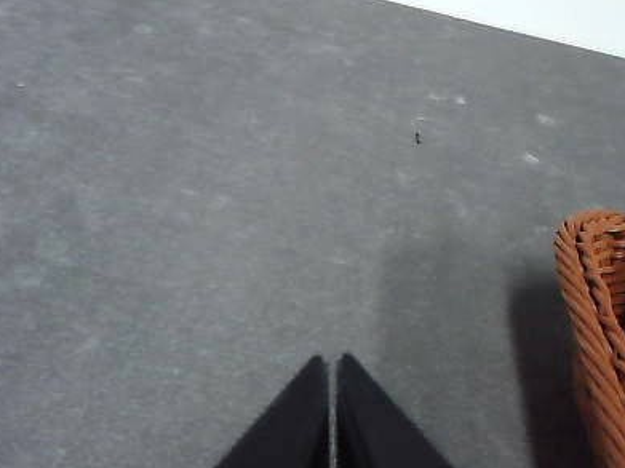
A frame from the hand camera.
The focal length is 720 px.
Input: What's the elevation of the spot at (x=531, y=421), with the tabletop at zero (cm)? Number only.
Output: 0.0
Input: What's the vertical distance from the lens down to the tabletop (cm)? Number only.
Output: 21.5
